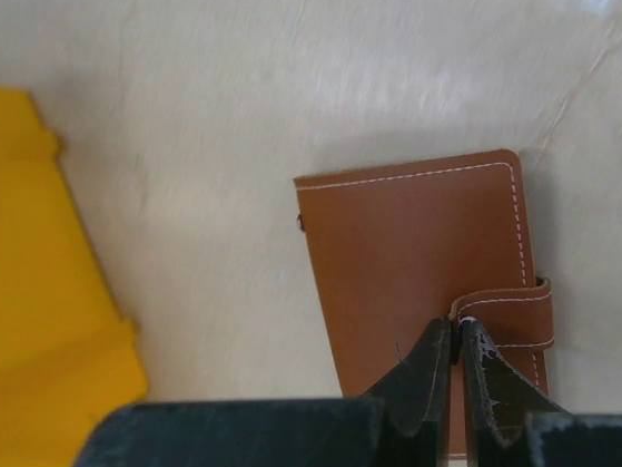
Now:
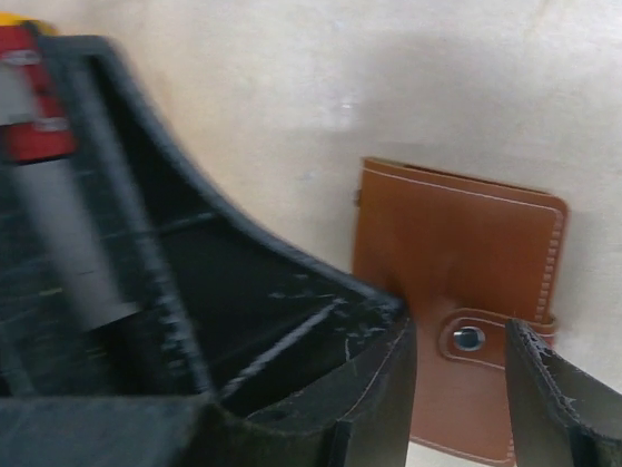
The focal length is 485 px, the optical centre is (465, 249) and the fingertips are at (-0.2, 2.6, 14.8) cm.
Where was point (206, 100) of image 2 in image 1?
[179, 190]
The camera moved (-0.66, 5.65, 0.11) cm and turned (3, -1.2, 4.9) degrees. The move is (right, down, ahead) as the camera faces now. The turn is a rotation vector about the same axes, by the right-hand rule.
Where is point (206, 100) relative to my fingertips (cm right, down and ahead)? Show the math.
In image 1: (179, 190)
Lens distortion: small
Without the rotation = (179, 190) rotated by (-3, 1.2, -4.9) degrees = (191, 240)
Disparity in y = 240 - 100 = 140 px
Pixels from centre = 240 - 249 = -9 px
Depth = (focal length * move down - pixels from centre * move ahead) / disparity = (485 * 5.65 - (-9) * 0.11) / 140 = (2740.25 - (-0.99)) / 140 = 2741.24 / 140 = 19.6 cm
Right of the camera ~ -10.6 cm
Down from the camera ~ -6.1 cm
From the fingertips = (right, down, depth) - fingertips = (-10.6, -6.1, 19.6) - (-0.2, 2.6, 14.8) = (-10.4, -8.7, 4.8) cm
Between the fingers? no
